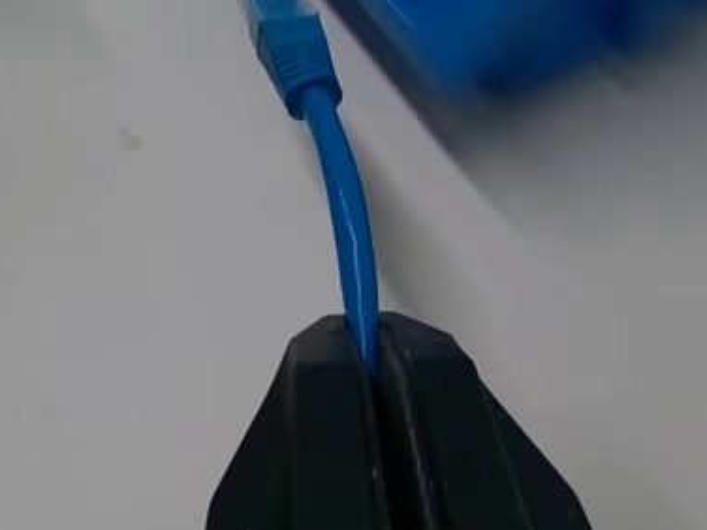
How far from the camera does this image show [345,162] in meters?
0.105

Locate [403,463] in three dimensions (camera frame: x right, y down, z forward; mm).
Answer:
(5, 19, 71)

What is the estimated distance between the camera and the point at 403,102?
0.187 metres

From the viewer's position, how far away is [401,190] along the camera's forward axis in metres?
0.174

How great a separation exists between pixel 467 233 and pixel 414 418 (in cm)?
10.0

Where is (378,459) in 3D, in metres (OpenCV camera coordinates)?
(0.002, 0.017, 0.067)

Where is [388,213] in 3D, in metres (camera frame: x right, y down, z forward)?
(0.008, -0.012, 0.171)

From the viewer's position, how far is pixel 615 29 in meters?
0.184

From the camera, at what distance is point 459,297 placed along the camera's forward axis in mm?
160

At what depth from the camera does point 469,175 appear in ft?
0.577

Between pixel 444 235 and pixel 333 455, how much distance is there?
10.6 cm

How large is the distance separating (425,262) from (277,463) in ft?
0.328

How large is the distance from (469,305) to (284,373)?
3.40 inches

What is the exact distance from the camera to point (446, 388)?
7.4 cm

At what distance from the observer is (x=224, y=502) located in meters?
0.066

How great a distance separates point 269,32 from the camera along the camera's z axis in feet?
0.395
